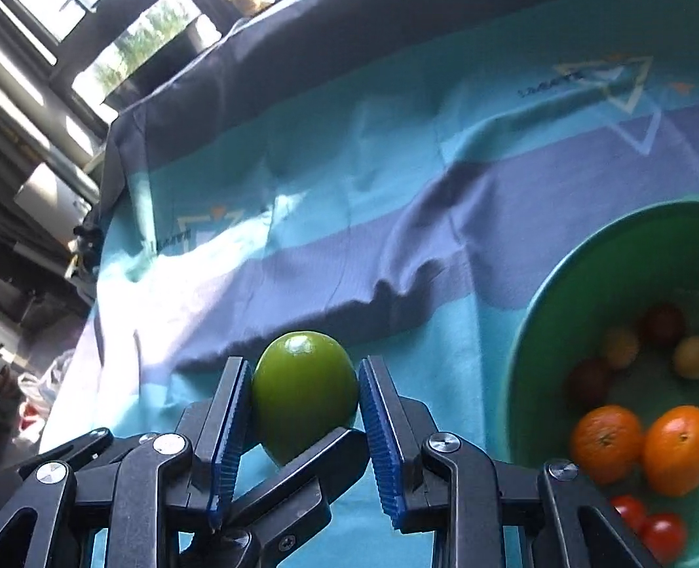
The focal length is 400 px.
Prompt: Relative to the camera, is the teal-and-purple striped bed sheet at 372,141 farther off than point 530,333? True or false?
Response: true

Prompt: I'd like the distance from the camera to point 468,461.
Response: 0.076 m

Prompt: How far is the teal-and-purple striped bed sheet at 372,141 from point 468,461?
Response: 0.454 m

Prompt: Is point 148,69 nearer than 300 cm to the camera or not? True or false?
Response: true

